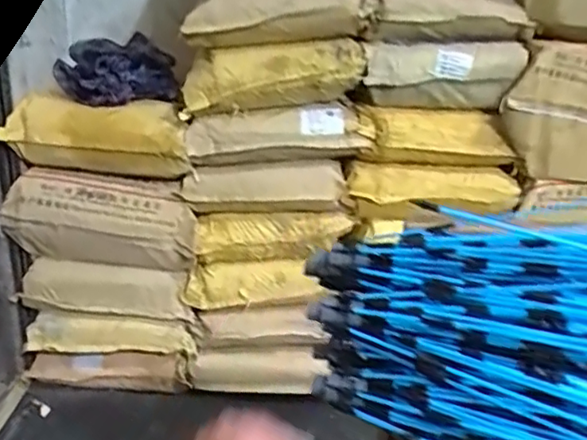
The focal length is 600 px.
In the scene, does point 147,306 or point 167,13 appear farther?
point 167,13

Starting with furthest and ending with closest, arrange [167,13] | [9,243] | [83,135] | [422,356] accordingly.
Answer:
[167,13]
[9,243]
[83,135]
[422,356]

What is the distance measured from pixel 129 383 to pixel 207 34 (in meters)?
0.896

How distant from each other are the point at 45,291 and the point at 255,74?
2.385 feet

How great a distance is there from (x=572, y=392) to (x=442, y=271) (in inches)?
4.06

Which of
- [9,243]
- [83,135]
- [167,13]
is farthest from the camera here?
[167,13]

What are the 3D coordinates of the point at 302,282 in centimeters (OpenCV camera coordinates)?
(2.3, 15.6, 148.3)

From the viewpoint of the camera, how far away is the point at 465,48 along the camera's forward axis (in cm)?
131.4

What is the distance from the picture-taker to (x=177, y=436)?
152.5 cm

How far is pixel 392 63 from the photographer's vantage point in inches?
50.31

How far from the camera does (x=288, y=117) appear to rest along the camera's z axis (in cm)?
136.1

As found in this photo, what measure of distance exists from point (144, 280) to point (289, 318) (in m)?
0.372

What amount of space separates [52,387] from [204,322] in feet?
1.398

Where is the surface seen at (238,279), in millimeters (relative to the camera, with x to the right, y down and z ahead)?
(-138, 150, 1482)

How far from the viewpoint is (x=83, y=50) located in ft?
4.381

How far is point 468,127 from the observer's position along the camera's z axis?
1.347 m

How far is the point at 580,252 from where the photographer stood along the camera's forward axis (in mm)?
361

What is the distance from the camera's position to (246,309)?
1.495m

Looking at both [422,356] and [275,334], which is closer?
[422,356]

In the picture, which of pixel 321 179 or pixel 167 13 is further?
pixel 167 13

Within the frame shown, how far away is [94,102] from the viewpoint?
1.335m

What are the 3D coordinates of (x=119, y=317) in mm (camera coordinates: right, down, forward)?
(-432, 242, 1479)

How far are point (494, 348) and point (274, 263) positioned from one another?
113.9 cm
